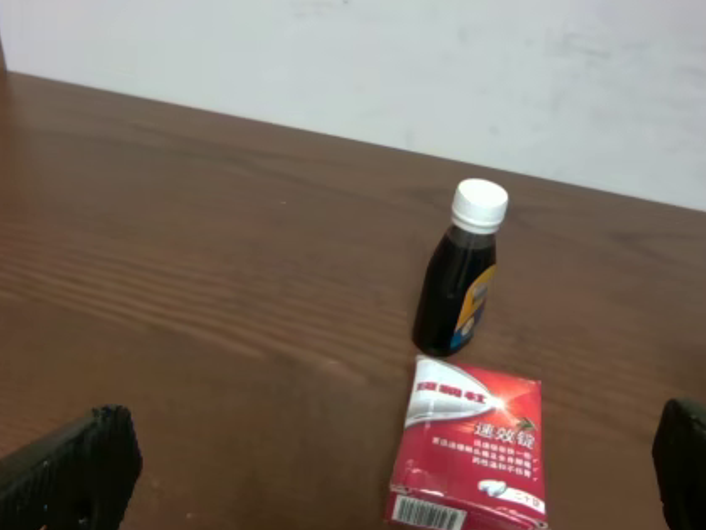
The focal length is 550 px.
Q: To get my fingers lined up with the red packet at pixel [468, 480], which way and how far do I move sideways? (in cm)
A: right by 3.7
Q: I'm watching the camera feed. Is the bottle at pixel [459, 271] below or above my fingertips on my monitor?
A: Above.
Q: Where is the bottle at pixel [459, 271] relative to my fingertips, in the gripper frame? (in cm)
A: right by 4.4, down by 8.7, forward by 20.9
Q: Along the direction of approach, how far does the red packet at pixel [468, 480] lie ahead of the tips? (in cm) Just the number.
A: 9.6
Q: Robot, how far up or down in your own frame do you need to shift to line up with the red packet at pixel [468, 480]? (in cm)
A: down by 12.8
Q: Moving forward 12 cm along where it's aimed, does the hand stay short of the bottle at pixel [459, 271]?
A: Yes.
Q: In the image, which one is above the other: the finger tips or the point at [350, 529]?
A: The finger tips.
